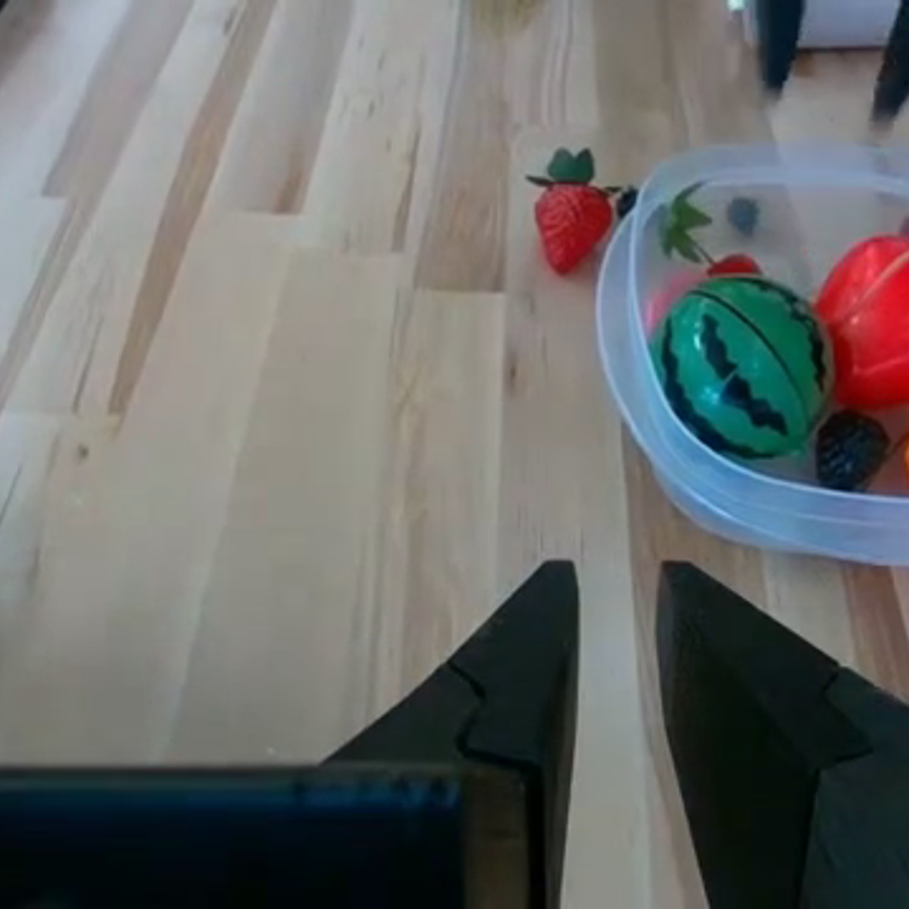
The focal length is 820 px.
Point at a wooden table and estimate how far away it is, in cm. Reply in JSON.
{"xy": [198, 402], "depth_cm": 29.5}
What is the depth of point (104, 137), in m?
0.377
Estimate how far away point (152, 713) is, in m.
0.233
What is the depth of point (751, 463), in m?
0.275
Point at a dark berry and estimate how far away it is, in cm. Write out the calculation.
Location: (849, 448)
Edges: (816, 450), (890, 450)
Apparent span = 890 - 816 = 74 px
Actual span ~ 2.3 cm
Depth = focal length * actual span / apparent span = 820 * 2.3 / 74 = 25.5 cm
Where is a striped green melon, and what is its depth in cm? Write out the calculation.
Location: (743, 372)
Edges: (727, 456), (748, 275)
Apparent span = sqrt((748 - 727)**2 + (456 - 275)**2) = 182 px
Actual span ~ 5.7 cm
Depth = focal length * actual span / apparent span = 820 * 5.7 / 182 = 25.7 cm
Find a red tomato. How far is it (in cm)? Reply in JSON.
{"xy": [902, 319], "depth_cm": 25.4}
